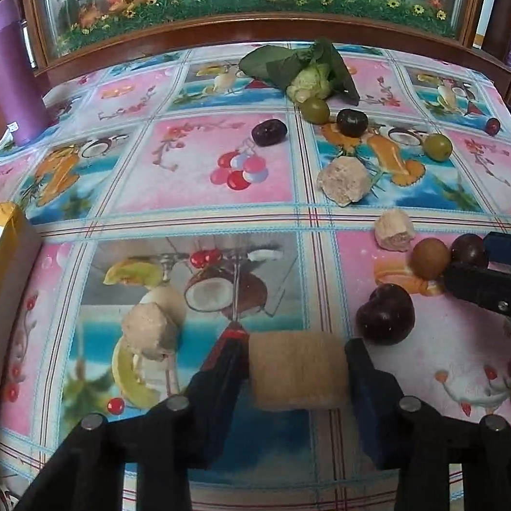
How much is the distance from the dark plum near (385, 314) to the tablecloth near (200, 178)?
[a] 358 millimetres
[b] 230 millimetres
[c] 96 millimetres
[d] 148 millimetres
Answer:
[d]
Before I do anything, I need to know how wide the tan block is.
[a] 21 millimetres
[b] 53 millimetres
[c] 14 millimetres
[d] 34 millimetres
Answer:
[d]
